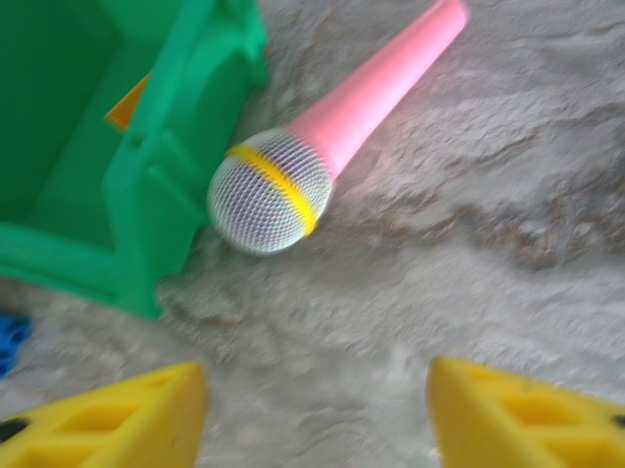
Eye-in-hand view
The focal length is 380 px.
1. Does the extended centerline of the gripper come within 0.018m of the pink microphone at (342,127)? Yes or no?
no
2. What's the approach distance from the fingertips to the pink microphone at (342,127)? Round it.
0.11m
